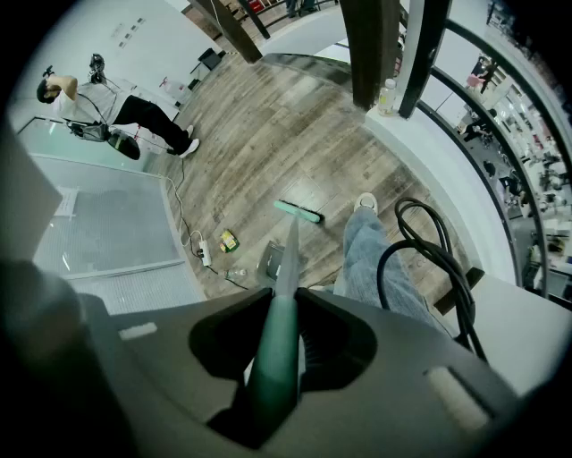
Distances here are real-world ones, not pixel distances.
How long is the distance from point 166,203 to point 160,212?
184 millimetres

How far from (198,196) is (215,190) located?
253 mm

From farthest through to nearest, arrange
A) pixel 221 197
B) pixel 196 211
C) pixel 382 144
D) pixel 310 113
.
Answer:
1. pixel 196 211
2. pixel 221 197
3. pixel 310 113
4. pixel 382 144

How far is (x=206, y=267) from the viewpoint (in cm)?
107.5

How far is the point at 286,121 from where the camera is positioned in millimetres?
774

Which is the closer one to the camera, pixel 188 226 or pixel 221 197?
pixel 221 197

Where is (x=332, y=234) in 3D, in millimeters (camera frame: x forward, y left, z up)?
(680, -240, -46)

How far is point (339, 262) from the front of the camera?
66.7 centimetres

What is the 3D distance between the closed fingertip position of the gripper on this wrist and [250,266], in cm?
83.7

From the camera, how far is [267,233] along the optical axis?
825 millimetres

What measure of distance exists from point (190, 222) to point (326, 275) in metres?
1.29

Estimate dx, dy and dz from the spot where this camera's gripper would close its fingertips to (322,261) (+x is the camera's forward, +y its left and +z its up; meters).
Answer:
(0.594, -0.197, -0.139)

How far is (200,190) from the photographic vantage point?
1103mm

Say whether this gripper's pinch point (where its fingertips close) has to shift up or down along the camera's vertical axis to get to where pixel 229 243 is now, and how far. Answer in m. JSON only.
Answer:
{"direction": "down", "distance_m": 0.075}

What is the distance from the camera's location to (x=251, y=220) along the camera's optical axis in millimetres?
872

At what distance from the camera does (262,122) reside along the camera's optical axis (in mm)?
847

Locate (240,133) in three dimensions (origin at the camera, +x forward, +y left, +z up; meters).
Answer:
(0.924, 0.364, 0.732)

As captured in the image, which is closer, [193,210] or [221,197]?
[221,197]

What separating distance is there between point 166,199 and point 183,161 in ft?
1.82

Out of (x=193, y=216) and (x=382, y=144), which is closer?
(x=382, y=144)

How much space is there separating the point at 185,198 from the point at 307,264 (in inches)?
54.18

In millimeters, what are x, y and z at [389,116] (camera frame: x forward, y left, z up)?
(458, -504, 537)

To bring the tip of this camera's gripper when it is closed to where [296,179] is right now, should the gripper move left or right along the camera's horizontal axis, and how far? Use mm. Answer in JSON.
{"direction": "right", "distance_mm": 62}

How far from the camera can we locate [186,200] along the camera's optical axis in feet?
3.96

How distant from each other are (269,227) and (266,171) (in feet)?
1.19

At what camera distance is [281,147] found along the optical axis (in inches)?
31.06

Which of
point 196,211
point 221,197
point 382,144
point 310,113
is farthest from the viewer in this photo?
point 196,211
